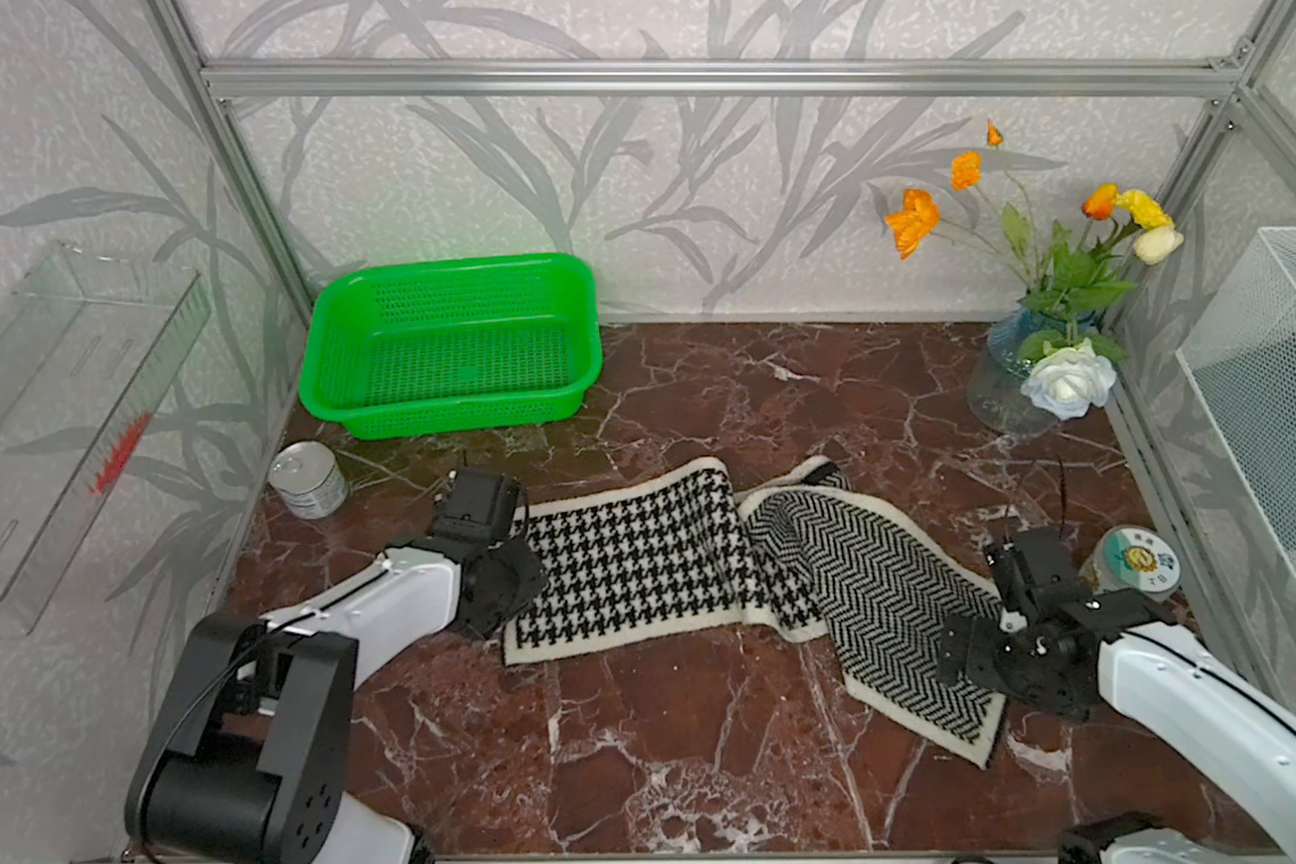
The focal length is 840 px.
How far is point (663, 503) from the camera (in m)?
1.021
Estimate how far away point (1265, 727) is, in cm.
49.8
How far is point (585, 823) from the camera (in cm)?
80.7
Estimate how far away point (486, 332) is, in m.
1.223
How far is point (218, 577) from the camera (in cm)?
102.6
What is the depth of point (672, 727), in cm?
86.5
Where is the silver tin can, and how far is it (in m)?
(310, 480), 0.987 m
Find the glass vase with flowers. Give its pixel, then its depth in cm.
(1046, 352), 83.8 cm
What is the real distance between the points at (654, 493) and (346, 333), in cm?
49.3
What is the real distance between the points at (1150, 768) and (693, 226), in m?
0.822
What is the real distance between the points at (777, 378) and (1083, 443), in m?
0.408
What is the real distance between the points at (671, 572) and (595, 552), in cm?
9.4
